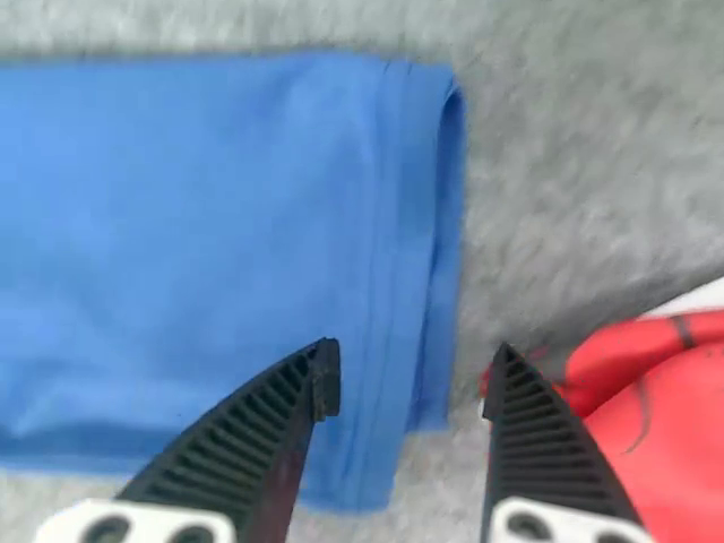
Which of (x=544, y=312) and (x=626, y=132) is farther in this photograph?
(x=544, y=312)

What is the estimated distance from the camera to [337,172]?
16.5cm

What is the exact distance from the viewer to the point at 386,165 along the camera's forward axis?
16.4cm

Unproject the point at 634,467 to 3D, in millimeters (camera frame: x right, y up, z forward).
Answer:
(84, -63, 164)

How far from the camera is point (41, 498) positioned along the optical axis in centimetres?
21.7

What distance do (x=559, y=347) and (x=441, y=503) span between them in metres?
0.092

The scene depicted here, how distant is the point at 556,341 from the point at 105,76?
17.3cm

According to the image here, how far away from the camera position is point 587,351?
0.167 metres

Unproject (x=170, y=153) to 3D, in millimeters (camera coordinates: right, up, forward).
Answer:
(-64, 38, 162)

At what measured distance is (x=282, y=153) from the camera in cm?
16.2

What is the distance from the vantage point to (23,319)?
0.184 m

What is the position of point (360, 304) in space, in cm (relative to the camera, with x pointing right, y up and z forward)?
(-0.5, -1.2, 18.2)

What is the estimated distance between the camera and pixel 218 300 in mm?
181

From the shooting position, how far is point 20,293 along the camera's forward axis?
0.592 ft

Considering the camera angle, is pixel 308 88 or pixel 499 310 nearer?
pixel 308 88

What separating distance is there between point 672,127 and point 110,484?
249 mm

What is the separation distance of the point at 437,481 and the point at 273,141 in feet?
0.494

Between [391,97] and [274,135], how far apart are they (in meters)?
0.038

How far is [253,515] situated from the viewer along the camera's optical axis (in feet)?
0.255

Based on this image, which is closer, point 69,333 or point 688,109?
point 688,109

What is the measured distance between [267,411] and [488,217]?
100 mm
